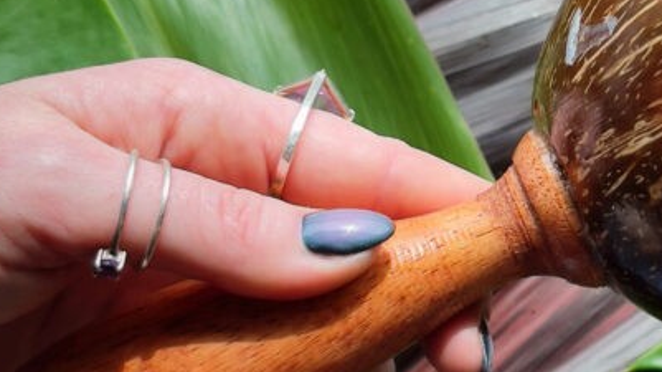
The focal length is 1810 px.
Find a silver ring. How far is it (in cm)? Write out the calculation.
Location: (113, 248)
Endpoints: (106, 275), (136, 149)
Apparent span = sqrt((136 - 106)^2 + (275 - 149)^2) = 130 px
Actual span ≈ 2.2 cm
Distance from the camera = focal length * actual span / apparent span = 1810 * 2.2 / 130 = 30.6 cm
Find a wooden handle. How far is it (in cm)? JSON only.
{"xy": [260, 348], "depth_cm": 31.9}
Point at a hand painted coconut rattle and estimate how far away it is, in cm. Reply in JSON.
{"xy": [643, 172], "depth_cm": 30.7}
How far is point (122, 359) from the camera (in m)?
0.317
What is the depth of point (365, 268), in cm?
32.2
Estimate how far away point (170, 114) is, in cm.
35.0
